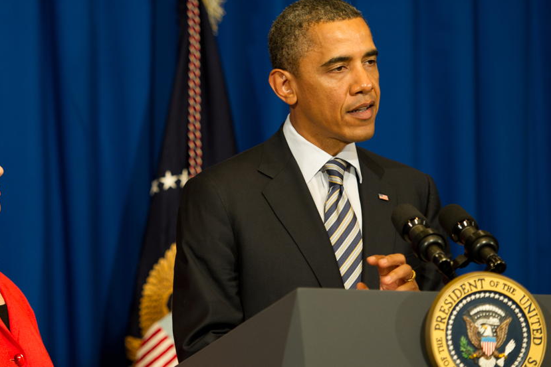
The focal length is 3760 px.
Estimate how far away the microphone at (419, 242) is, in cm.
546.2
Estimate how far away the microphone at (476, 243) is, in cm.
546.5
